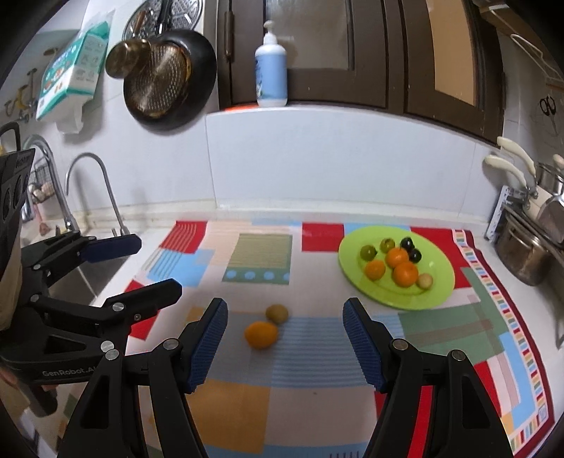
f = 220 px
what is distance of the pan @ column 169, row 73 to the camera
about 10.0 in
Compute the depth of the colourful patchwork mat @ column 246, row 254 in camera coordinates.
about 15.1 in
Who is nearer to the camera, the point at column 413, row 294 or the point at column 426, row 151?
the point at column 413, row 294
Estimate how far from the lens the green plate @ column 440, row 282 is.
about 11.3 in
What's the camera's distance to the brownish-green fruit @ column 277, row 313?
about 9.9 in
Identify the one closer to the camera: the soap bottle @ column 270, row 75 or the point at column 194, row 208.
the soap bottle @ column 270, row 75
Guess how far the point at column 199, row 396 is from the lens.
about 6.9 in
Which is at less depth: the point at column 256, row 57 or the point at column 416, row 326?
the point at column 416, row 326
